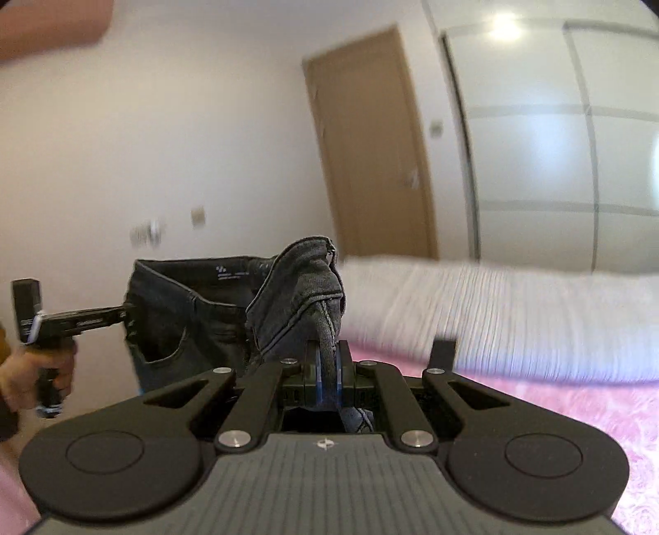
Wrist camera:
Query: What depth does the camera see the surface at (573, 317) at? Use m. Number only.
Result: 0.75
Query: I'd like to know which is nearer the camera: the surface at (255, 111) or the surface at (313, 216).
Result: surface at (255, 111)
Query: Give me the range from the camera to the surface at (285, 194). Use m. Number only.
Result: 2.11
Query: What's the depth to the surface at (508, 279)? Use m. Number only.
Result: 1.05
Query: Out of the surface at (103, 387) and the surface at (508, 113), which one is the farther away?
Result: surface at (508, 113)
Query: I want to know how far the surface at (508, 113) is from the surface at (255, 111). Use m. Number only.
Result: 1.68
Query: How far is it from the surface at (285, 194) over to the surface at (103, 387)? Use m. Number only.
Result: 1.70
